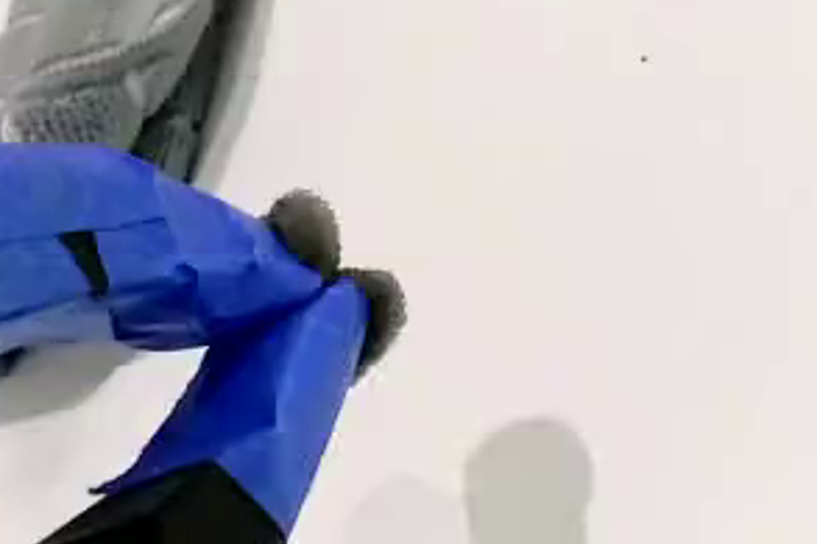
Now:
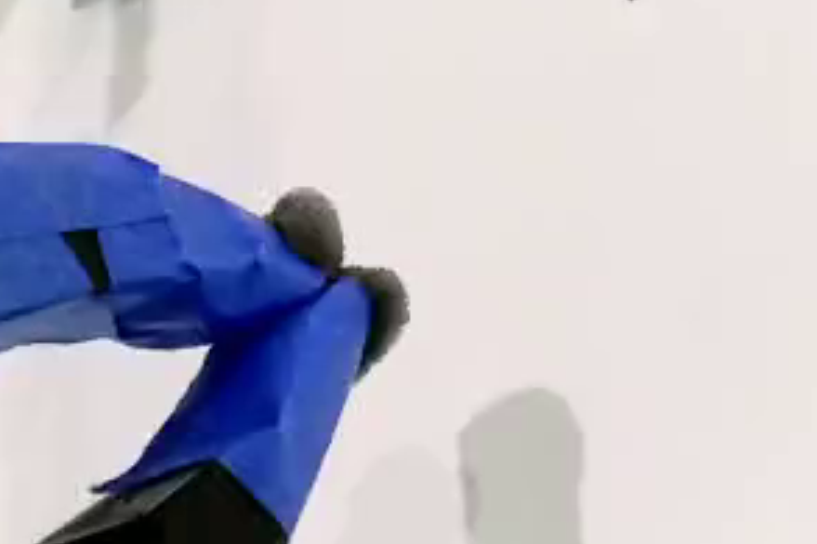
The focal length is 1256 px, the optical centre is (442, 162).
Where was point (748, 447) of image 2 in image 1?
[754, 505]
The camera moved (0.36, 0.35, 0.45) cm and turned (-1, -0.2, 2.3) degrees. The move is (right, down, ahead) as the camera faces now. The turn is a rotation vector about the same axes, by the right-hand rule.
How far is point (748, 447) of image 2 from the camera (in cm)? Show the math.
In image 1: (754, 505)
Lens distortion: small
With the camera's turn undone = (754, 505) rotated by (1, 0.2, -2.3) degrees = (770, 469)
Shift in x = 770 - 748 = 22 px
Pixels from centre = 770 - 442 = 328 px
Depth = (focal length · move right - pixels from centre · move ahead) / shift = (1256 · 0.36 - 328 · 0.45) / 22 = (452.16 - 147.6) / 22 = 304.56 / 22 = 13.8 cm
